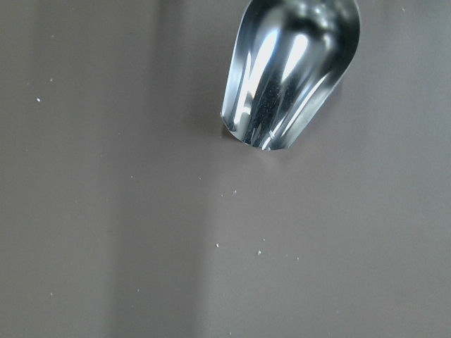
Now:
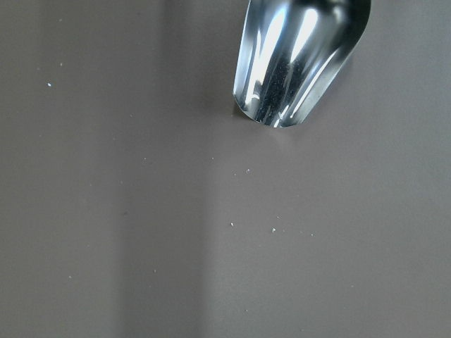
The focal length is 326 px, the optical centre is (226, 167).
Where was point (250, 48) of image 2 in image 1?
[240, 70]
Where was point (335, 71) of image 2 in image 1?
[324, 97]
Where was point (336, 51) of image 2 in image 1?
[325, 77]
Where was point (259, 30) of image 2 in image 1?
[249, 53]
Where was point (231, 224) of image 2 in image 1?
[216, 245]
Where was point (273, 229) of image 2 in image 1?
[259, 252]
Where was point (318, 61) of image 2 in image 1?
[307, 86]
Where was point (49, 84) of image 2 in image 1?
[38, 100]
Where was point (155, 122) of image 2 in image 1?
[143, 141]
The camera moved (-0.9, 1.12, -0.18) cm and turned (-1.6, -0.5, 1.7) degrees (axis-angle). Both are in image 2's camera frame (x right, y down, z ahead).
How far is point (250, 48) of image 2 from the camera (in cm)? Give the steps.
Same point in image 1: (240, 70)
Lens distortion: small
Without the rotation = (240, 70) rotated by (1.6, 0.5, -1.7) degrees = (240, 60)
Disparity in y = 60 - 48 = 12 px
Pixels from centre = 60 - 167 = -107 px
Depth = (focal length · move down - pixels from centre · move ahead) / disparity = (326 · 1.12 - (-107) · (-0.18)) / 12 = (365.12 - 19.26) / 12 = 345.86 / 12 = 28.8 cm
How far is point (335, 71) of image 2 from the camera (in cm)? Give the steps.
Same point in image 1: (324, 97)
Lens distortion: small
Without the rotation = (324, 97) rotated by (1.6, 0.5, -1.7) degrees = (325, 84)
Disparity in y = 84 - 71 = 13 px
Pixels from centre = 84 - 167 = -83 px
Depth = (focal length · move down - pixels from centre · move ahead) / disparity = (326 · 1.12 - (-83) · (-0.18)) / 13 = (365.12 - 14.94) / 13 = 350.18 / 13 = 26.9 cm
